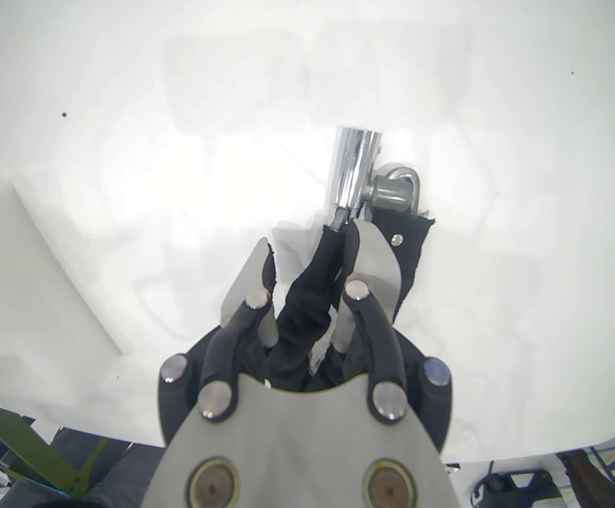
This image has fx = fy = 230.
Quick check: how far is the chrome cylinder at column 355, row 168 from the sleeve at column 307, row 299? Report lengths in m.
0.069
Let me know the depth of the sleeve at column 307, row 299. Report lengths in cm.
12.1
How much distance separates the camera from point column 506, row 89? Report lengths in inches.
3.8
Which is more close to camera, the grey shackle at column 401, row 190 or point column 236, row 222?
grey shackle at column 401, row 190
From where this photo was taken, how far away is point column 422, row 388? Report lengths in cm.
6.2
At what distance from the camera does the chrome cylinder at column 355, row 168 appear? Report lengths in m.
0.107
